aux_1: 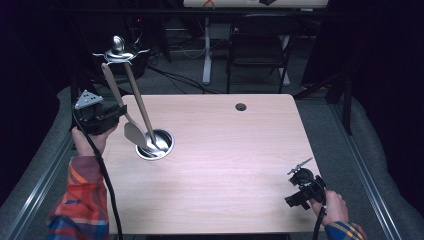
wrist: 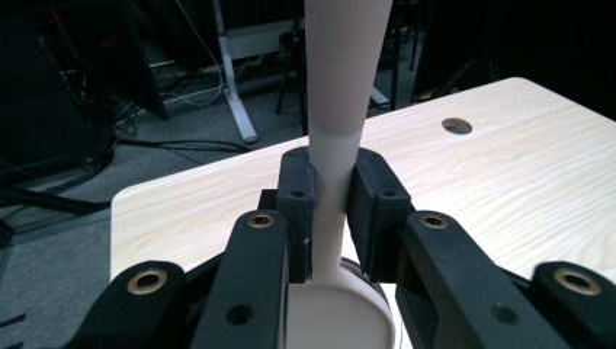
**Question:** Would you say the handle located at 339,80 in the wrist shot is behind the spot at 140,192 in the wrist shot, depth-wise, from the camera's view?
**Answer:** no

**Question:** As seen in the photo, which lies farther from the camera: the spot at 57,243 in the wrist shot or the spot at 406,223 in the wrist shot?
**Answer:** The more distant is the spot at 57,243 in the wrist shot.

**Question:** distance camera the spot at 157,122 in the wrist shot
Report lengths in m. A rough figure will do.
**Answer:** 1.67m or so.

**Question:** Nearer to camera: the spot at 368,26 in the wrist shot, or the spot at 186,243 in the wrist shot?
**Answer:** The spot at 368,26 in the wrist shot.

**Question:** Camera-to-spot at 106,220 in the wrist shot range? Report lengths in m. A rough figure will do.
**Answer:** 1.20m, roughly.

